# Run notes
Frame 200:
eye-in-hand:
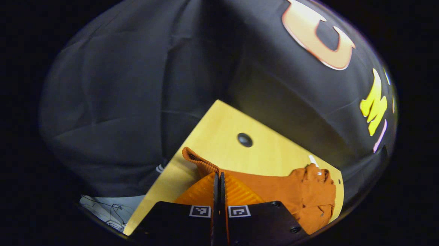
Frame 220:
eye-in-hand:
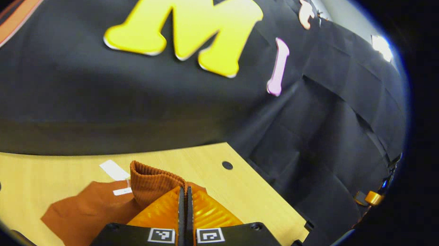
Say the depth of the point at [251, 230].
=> 6.1 cm
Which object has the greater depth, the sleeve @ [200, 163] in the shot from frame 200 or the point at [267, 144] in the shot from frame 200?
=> the point at [267, 144] in the shot from frame 200
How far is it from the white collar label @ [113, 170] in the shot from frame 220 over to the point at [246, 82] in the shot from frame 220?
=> 46.3 cm
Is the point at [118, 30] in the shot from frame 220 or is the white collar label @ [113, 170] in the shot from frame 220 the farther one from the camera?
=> the white collar label @ [113, 170] in the shot from frame 220
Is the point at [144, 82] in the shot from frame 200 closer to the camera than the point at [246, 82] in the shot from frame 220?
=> yes
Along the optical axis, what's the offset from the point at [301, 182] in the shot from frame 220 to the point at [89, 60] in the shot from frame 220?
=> -65.3 cm
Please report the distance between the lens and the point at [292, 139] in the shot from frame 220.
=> 85.4 cm
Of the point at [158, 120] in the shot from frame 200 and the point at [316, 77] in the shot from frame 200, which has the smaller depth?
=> the point at [316, 77] in the shot from frame 200
